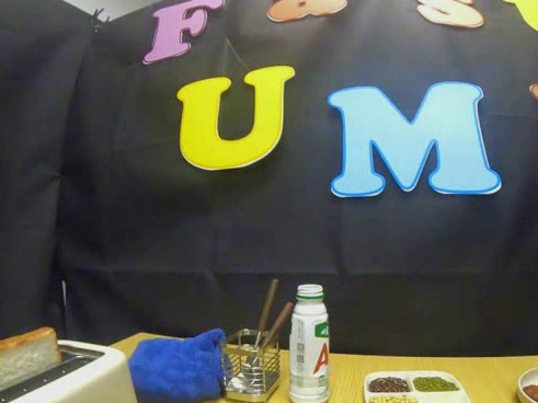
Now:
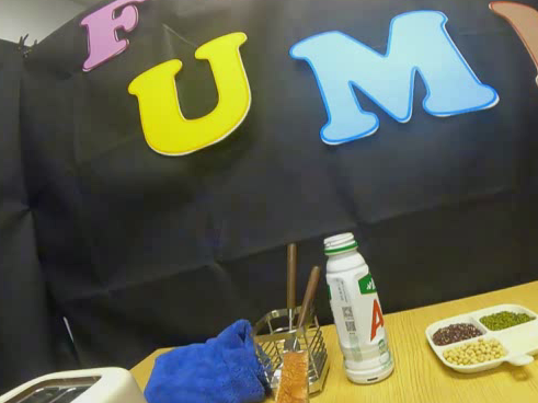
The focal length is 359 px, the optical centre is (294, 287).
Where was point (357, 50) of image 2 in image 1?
[388, 111]
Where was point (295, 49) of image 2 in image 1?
[333, 96]
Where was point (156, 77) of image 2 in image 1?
[204, 89]
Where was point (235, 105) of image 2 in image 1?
[265, 137]
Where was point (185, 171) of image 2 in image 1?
[207, 184]
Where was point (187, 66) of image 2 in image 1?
[235, 87]
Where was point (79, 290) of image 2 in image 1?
[84, 262]
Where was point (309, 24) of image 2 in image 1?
[354, 74]
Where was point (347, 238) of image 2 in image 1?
[317, 289]
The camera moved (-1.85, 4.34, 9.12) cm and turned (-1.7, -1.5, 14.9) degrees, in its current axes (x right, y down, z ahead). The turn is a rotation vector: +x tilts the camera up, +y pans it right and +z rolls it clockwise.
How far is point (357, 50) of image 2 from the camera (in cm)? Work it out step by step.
Same point in image 1: (388, 111)
Lens distortion: too large to triangulate
Depth by eye ≈ 52.6 cm
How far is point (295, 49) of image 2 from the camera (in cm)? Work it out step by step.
Same point in image 1: (333, 96)
Lens distortion: too large to triangulate
Depth by eye ≈ 55.4 cm
